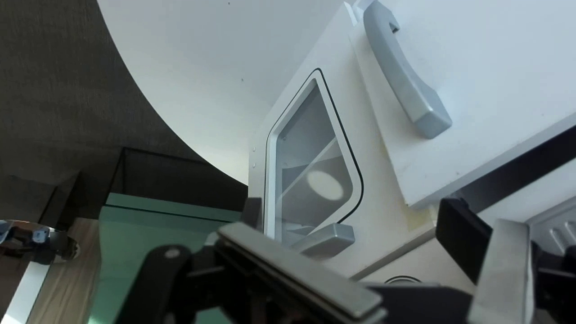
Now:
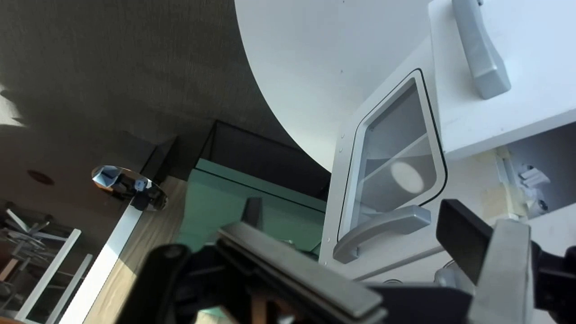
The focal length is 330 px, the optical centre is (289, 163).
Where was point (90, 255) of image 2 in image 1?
out of view
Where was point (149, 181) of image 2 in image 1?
[51, 229]
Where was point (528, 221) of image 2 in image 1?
hidden
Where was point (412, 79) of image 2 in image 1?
[313, 80]
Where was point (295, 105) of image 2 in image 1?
[199, 121]
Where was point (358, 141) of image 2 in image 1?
[270, 153]
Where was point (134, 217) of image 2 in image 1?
[40, 273]
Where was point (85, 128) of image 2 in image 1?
out of view
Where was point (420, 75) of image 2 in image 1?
[320, 75]
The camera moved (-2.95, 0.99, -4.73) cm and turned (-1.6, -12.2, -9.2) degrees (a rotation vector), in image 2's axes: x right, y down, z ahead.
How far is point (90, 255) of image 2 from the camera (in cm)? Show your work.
In image 1: out of view, so can't triangulate
Depth: about 419.2 cm
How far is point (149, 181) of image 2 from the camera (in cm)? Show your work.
In image 1: (51, 229)
Lens distortion: small
Without the rotation = (51, 229) rotated by (1.6, 12.2, 9.2) degrees = (140, 183)
Disparity in x = 140 - 149 = -9 px, too small to triangulate
Depth: about 184.8 cm
